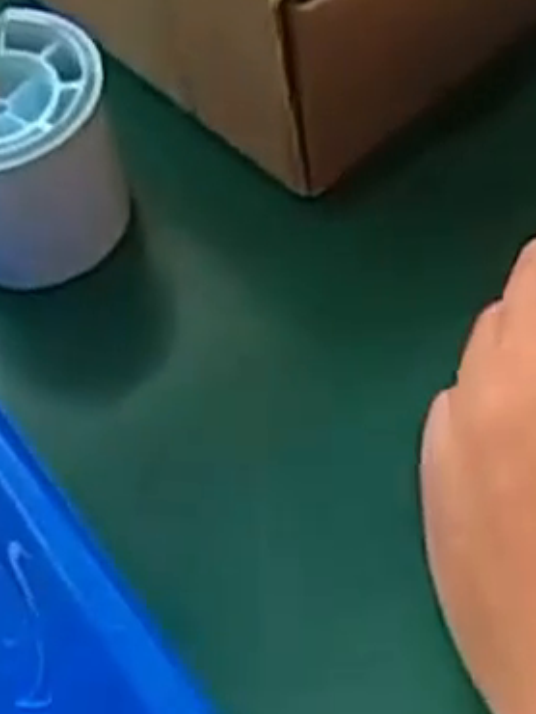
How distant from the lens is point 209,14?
33.3cm

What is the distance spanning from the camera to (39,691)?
296 mm

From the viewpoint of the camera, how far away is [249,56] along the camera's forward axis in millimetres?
333

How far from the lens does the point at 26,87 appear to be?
1.117ft

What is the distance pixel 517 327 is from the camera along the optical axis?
28.0cm

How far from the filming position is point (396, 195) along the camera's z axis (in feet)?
1.274

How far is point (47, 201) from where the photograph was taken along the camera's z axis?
36.0cm

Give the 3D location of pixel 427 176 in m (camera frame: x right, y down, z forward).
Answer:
(0.047, -0.053, 0.387)

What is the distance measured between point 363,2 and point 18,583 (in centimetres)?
15.7

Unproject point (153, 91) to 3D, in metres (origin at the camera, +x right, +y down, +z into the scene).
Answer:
(-0.034, -0.079, 0.396)

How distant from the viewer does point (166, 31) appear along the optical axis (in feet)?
1.186

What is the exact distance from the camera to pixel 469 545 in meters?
0.264

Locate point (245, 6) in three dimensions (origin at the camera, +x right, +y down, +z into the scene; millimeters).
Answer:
(-5, -84, 317)
